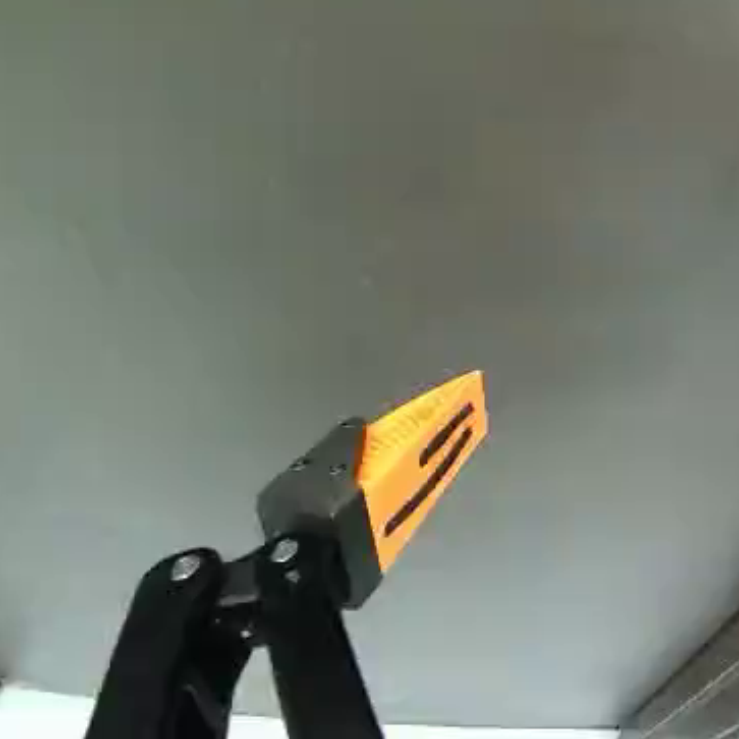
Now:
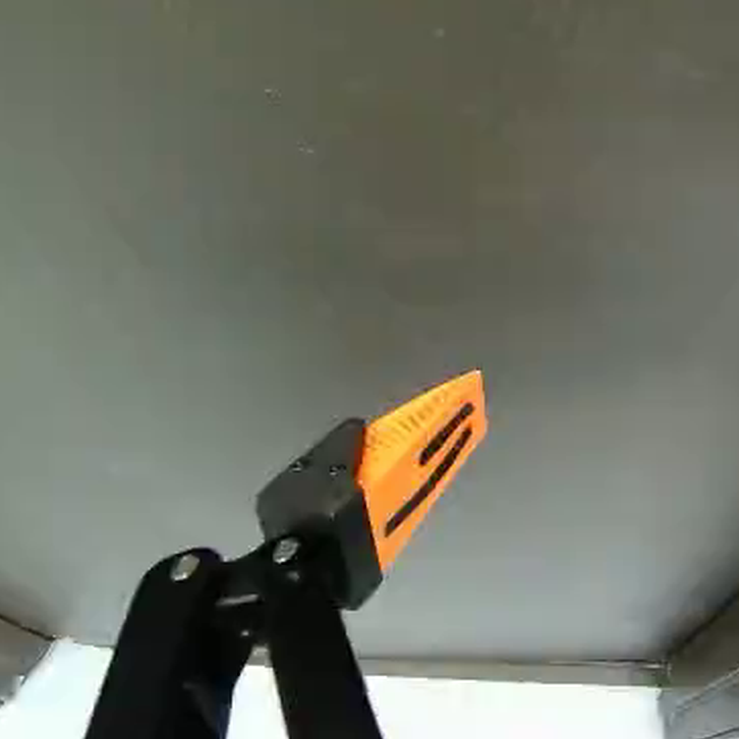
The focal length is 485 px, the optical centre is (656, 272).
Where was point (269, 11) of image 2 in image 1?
[393, 181]
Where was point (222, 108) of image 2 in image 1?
[345, 236]
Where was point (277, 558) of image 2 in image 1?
on the gripper
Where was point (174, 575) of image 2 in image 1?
on the gripper
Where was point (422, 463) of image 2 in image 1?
on the gripper
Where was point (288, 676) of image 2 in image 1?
on the gripper
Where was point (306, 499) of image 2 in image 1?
on the gripper
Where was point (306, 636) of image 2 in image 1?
on the gripper
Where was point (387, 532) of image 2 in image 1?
on the gripper
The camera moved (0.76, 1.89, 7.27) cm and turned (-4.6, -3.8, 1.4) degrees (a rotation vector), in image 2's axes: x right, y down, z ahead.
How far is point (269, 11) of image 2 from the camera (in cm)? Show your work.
In image 1: (393, 181)
Lens distortion: small
Corrected for the turn = (393, 181) rotated by (4.6, 3.8, -1.4) degrees = (427, 150)
Shift in x = 427 - 269 = 158 px
Pixels from centre = 427 - 656 = -229 px
Depth = (focal length × move right - pixels from centre × move ahead) / shift = (485 × 0.76 - (-229) × 7.27) / 158 = (368.6 - (-1664.83)) / 158 = 2033.43 / 158 = 12.9 cm
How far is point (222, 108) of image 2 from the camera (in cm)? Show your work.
In image 1: (345, 236)
Lens distortion: small
Corrected for the turn = (345, 236) rotated by (4.6, 3.8, -1.4) degrees = (385, 206)
Shift in x = 385 - 222 = 163 px
Pixels from centre = 385 - 656 = -271 px
Depth = (focal length × move right - pixels from centre × move ahead) / shift = (485 × 0.76 - (-271) × 7.27) / 163 = (368.6 - (-1970.17)) / 163 = 2338.77 / 163 = 14.3 cm
